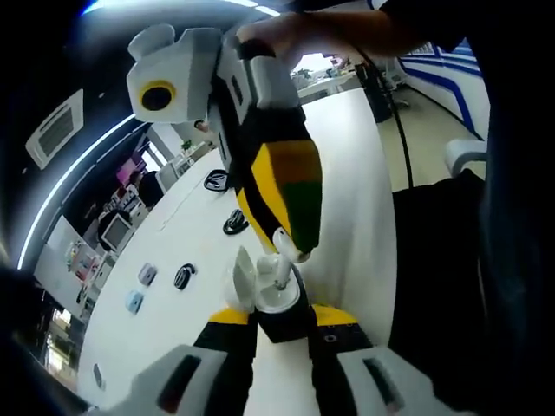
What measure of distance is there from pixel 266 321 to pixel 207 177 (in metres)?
0.380

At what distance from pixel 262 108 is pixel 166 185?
2296 millimetres

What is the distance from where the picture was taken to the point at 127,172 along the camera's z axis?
2.158m

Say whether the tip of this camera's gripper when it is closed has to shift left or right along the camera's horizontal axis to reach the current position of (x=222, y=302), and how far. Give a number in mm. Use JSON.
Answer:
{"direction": "left", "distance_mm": 58}

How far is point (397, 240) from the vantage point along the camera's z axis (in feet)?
0.406

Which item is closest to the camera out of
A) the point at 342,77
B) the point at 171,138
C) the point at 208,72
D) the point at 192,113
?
the point at 208,72

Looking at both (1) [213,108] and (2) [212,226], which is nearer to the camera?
(1) [213,108]

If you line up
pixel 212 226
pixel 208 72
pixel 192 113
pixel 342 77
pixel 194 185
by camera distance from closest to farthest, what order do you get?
pixel 208 72
pixel 192 113
pixel 212 226
pixel 194 185
pixel 342 77

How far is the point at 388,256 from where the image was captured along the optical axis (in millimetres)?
118

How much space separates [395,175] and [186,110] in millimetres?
1417

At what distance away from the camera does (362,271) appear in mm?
122

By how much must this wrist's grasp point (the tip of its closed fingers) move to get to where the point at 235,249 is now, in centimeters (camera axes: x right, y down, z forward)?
(-5.4, -1.3, 9.4)

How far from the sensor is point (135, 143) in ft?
14.544

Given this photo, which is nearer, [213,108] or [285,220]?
[285,220]

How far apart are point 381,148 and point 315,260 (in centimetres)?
18.2

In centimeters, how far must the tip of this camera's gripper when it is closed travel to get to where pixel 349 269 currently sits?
5.5

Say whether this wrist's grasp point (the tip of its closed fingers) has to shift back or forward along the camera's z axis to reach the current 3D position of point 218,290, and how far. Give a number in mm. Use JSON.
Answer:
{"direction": "forward", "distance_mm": 57}

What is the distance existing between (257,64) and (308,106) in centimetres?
71.0

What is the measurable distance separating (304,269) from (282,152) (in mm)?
108

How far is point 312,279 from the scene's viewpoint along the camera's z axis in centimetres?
14.0

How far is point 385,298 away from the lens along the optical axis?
0.099 meters

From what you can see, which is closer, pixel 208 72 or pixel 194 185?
pixel 208 72

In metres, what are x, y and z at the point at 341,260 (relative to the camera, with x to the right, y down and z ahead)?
(0.048, 0.033, 0.139)

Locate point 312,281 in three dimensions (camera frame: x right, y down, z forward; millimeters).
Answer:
(25, 50, 139)

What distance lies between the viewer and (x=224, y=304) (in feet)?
0.539

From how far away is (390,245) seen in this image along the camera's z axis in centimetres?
12.3

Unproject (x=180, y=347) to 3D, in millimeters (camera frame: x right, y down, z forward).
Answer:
(-39, 50, 50)
